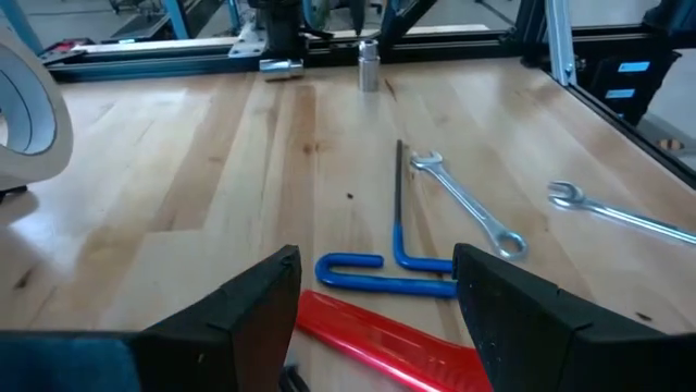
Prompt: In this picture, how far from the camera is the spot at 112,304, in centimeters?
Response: 22.6 cm

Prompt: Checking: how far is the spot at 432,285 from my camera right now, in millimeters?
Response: 220 mm

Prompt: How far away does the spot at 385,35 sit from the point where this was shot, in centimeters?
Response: 50.5 cm

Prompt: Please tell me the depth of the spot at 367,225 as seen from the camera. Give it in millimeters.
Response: 273 mm

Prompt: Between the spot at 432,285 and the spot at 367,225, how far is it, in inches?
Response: 2.9 in

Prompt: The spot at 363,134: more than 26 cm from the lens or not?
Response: yes

